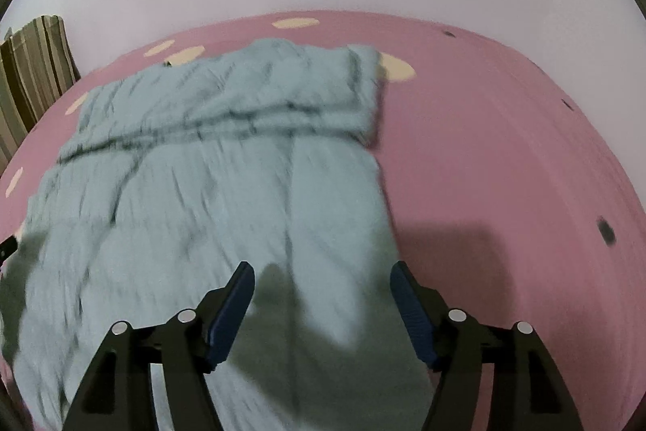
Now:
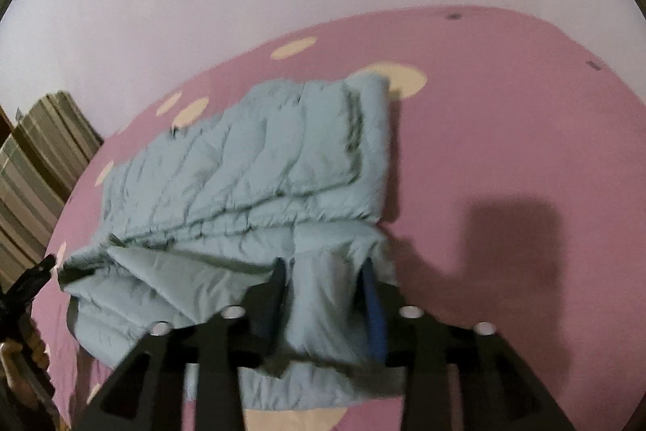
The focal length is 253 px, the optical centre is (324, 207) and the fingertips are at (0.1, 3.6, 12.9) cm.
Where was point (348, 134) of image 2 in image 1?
[350, 77]
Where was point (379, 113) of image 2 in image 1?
[374, 74]
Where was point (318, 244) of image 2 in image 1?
[318, 152]
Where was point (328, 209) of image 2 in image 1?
[332, 123]
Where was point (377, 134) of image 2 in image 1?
[371, 86]
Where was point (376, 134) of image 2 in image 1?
[370, 85]
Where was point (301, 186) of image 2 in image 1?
[310, 102]
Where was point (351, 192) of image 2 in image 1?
[352, 116]
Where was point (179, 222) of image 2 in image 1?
[178, 121]
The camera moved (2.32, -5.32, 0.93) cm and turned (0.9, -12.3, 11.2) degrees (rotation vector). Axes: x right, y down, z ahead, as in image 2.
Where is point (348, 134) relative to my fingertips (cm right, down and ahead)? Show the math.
Match in image 1: (350, 77)
Lens distortion: too large to triangulate
Depth ≈ 18.7 cm
Right of the camera = (x − centre x) × depth ÷ focal length = (348 − 324) × 18.7 ÷ 253 = 1.8 cm
Down from the camera = (y − centre y) × depth ÷ focal length = (134 − 207) × 18.7 ÷ 253 = -5.4 cm
Offset = (right, down, depth) − fingertips = (1.8, -5.4, 18.7) − (0.1, 3.6, 12.9) = (1.7, -9.0, 5.8) cm
Would the fingertips close on that exact spot? no
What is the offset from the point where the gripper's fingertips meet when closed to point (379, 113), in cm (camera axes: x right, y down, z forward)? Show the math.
Match in image 1: (374, 74)
Lens distortion: too large to triangulate
Depth ≈ 20.8 cm
Right of the camera ≈ 4.8 cm
Down from the camera ≈ -8.3 cm
Offset = (right, down, depth) − fingertips = (4.8, -8.3, 20.8) − (0.1, 3.6, 12.9) = (4.7, -11.9, 7.9) cm
Would the fingertips close on that exact spot? no
